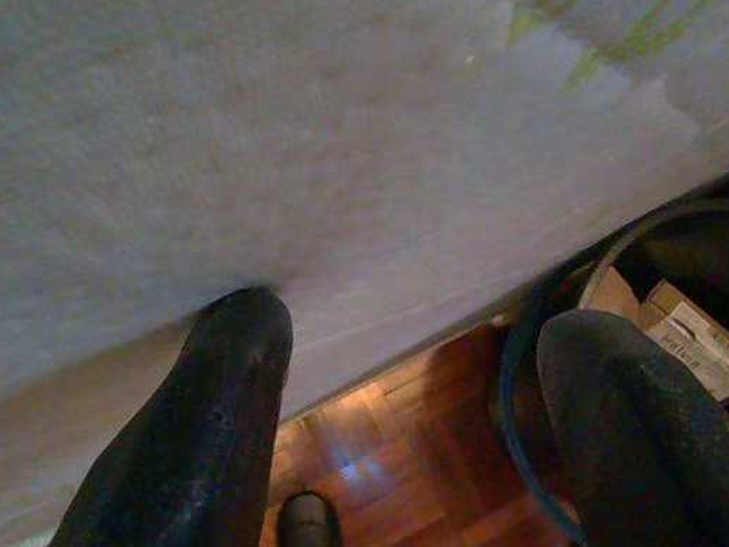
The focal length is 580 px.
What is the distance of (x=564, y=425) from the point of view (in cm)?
8.8

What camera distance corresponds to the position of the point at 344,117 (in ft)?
0.23

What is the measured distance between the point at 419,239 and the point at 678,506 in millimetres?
71

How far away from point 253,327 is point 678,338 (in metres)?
0.50

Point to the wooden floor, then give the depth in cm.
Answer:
(401,453), 61.1 cm

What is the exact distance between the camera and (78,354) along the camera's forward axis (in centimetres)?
8.8

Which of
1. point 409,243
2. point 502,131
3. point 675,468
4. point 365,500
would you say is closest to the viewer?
point 675,468

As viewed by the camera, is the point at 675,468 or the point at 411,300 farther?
the point at 411,300

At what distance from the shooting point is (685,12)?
0.08m

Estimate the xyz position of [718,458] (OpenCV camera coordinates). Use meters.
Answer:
(0.038, 0.020, 0.060)

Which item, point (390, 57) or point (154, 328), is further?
point (154, 328)

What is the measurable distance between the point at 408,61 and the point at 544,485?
0.43m

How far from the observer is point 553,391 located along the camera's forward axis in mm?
93

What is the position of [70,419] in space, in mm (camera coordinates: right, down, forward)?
(-60, 30, 116)

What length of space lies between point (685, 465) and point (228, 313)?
6.6cm

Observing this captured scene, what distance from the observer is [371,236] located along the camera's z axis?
0.11m

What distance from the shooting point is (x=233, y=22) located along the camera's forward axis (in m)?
0.05

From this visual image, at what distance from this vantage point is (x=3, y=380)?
8.7 cm
